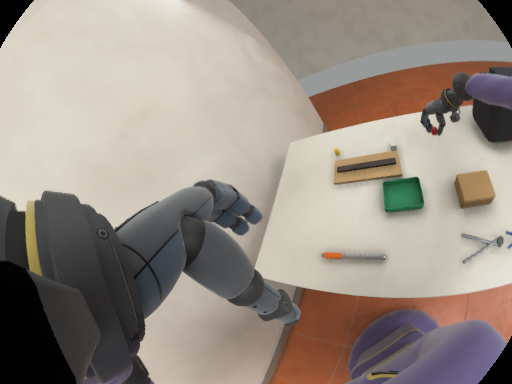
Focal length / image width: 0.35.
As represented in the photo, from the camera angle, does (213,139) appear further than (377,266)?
Yes

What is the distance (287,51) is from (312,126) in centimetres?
259.5

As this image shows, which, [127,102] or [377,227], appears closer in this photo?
[377,227]

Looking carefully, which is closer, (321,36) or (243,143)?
(243,143)

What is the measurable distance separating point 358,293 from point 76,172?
886 mm

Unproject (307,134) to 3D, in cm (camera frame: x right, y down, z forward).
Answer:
(46.8, -52.3, 150.6)

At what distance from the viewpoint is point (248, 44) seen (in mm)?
1021

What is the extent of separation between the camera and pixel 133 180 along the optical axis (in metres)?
0.485

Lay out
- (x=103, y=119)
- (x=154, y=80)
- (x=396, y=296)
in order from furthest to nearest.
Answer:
(x=154, y=80) > (x=103, y=119) > (x=396, y=296)

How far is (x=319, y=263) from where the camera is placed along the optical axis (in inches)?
19.53

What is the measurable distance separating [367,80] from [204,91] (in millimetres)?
2562

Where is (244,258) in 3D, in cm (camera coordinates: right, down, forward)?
(-0.5, 3.1, 7.9)

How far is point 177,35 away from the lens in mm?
595

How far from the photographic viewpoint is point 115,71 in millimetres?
406

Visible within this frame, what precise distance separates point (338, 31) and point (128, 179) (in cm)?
393.6

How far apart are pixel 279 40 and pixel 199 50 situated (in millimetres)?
3164

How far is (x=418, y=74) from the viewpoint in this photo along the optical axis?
1288 millimetres

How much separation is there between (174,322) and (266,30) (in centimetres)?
431.7

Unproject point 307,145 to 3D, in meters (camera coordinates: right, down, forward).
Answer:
(0.256, -0.231, 0.835)

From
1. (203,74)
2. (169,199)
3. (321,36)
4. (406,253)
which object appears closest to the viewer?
(169,199)

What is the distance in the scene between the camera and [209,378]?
51.8 cm

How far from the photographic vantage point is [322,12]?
186.0 centimetres

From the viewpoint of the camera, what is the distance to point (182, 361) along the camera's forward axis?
464 millimetres
